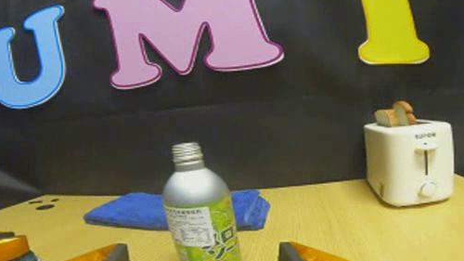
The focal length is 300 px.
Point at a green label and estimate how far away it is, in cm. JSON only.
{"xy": [204, 237], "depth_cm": 25.9}
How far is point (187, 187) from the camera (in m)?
0.259
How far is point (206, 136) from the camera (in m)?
0.631
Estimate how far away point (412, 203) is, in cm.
37.6
